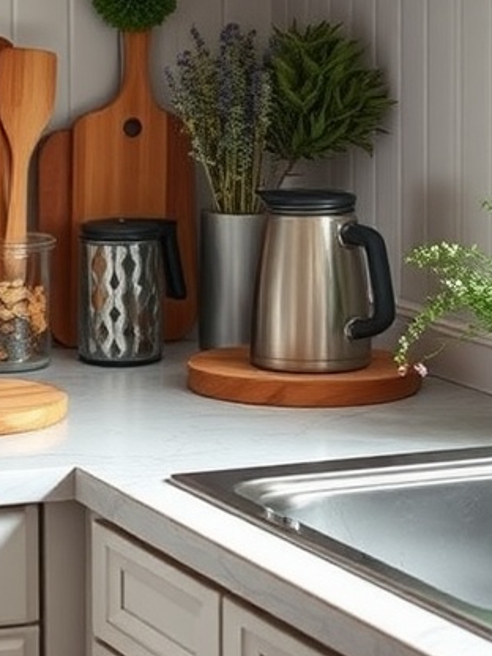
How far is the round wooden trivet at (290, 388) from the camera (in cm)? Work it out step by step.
Opposite edges: (185, 379), (423, 379)
Actual span ≈ 29.4 cm
Span in pixels = 423 − 185 = 238 px
Focal length ≈ 2200 px
Depth = focal length × actual span / span in pixels = 2200 × 29.4 / 238 = 271.8 cm
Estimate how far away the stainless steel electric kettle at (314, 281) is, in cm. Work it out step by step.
Opposite edges: (322, 189), (322, 374)
Actual span ≈ 23.0 cm
Span in pixels = 374 − 189 = 185 px
Depth = focal length × actual span / span in pixels = 2200 × 23.0 / 185 = 273.5 cm
